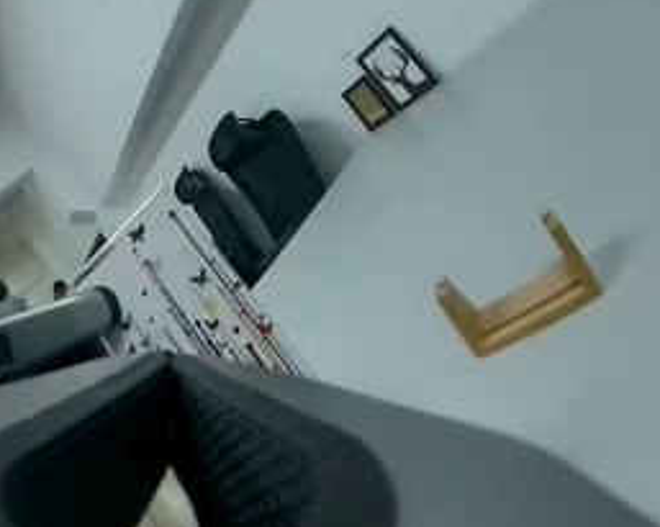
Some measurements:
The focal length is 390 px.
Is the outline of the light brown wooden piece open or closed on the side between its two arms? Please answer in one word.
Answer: Open
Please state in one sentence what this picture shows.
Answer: The picture shows a tilted view past a dark gripper towards a U-shaped wooden piece on a plain pale surface, with dark objects, framed pictures and a butterfly-patterned panel further away.
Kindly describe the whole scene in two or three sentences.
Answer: The scene is an indoor space seen at a steep tilt, with parts of a dark gripper along the bottom edge. A U-shaped wooden piece rests on a plain pale surface, and two dark-framed pictures, one of which shows an antlered animal, appear near the top. Dark objects and a white panel decorated with butterflies and lines are visible on the left.
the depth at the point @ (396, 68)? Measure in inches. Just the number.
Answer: 38.5
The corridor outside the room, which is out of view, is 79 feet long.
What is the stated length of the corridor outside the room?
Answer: 79 feet
